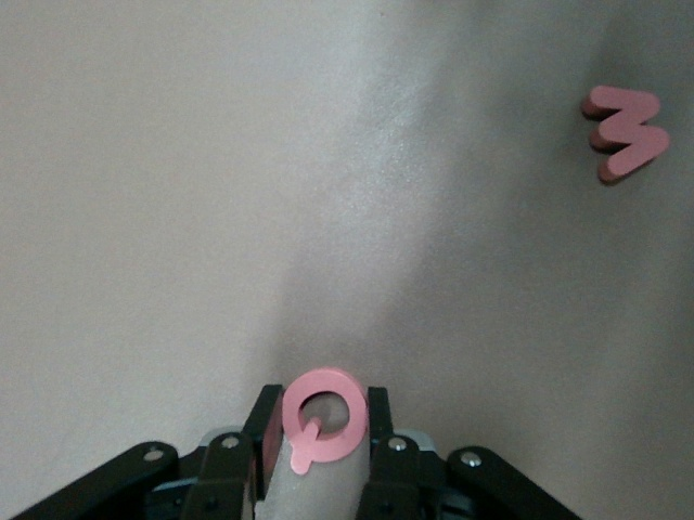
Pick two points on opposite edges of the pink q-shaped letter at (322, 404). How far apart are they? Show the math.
Real span ≈ 3.3 cm
Opposite edges: (316, 369), (333, 460)
Span in pixels = √((333 - 316)² + (460 - 369)²) = 93 px
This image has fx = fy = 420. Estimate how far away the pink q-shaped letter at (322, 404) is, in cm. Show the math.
Depth = focal length × real span / span in pixels = 420 × 3.3 / 93 = 14.9 cm
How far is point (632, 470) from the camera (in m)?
0.152
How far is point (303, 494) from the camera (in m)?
0.158
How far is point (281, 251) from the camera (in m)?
0.170
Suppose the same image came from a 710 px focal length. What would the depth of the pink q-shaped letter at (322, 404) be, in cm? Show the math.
Depth = focal length × real span / span in pixels = 710 × 3.3 / 93 = 25.2 cm
